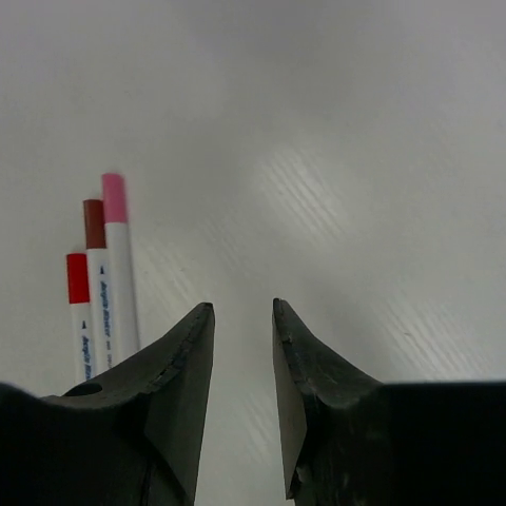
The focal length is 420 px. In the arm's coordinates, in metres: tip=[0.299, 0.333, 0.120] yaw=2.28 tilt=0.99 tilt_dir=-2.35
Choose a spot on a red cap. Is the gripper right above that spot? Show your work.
Red cap: pixel (78, 273)
Where the gripper would land: (267, 306)
Gap right in the image ≈ -0.111 m
Gap up in the image ≈ 0.019 m
Image right, in the arm's axes = (cos(yaw), sin(yaw)) = (cos(2.28), sin(2.28)) = (-0.651, 0.759)
Image up, in the arm's axes = (-sin(yaw), cos(yaw)) = (-0.759, -0.651)
Move = gap right × image right + gap up × image up = -0.111 × (-0.651, 0.759) + 0.019 × (-0.759, -0.651) = (0.058, -0.097) m
Target = tip + move = (0.299, 0.333) + (0.058, -0.097) = (0.357, 0.236) m
Length of the move = √(0.058² + (-0.097)²) = 0.113 m
Lined up (within 0.02 m)? 0.113 ≥ 0.02, so no
